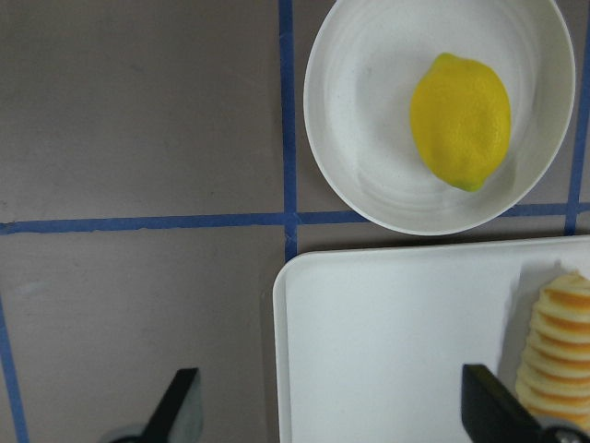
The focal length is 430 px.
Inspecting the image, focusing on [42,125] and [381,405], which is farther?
[381,405]

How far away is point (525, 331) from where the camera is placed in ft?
1.251

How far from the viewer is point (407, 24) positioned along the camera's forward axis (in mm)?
308

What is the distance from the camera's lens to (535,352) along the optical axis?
36.3 centimetres

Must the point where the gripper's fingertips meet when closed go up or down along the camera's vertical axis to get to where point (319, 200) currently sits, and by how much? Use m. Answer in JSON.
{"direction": "up", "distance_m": 0.074}

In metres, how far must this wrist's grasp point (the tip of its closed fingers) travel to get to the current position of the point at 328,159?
0.186

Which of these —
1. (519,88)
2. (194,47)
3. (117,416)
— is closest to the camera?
(194,47)

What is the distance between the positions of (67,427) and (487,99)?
0.426 metres

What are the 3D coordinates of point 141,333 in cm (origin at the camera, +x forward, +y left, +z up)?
(35.5, 13.3, -9.6)

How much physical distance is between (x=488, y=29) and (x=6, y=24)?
1.116 feet

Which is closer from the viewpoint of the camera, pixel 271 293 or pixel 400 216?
pixel 400 216

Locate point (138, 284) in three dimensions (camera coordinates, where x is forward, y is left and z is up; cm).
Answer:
(34.5, 13.1, -5.3)

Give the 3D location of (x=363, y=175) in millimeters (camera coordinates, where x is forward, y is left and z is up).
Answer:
(331, -49, 33)

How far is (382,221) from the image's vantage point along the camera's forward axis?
0.319m

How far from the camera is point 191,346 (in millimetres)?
362

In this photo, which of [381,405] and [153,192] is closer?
[153,192]

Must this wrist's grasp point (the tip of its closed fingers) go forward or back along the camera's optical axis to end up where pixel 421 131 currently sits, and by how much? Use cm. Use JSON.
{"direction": "forward", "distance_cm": 13.3}

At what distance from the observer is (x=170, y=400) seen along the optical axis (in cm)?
12.4

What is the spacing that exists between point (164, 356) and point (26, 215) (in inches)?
6.17

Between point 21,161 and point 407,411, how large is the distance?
0.384m

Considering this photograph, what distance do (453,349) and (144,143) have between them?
312 mm

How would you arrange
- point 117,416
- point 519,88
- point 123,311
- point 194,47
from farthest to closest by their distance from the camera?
1. point 117,416
2. point 123,311
3. point 519,88
4. point 194,47

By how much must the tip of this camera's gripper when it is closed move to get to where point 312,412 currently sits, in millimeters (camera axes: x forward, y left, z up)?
(226, 0, -115)

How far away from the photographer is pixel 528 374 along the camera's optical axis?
0.366m

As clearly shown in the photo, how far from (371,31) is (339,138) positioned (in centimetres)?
7.9

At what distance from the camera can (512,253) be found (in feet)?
1.180

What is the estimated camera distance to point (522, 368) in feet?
1.229
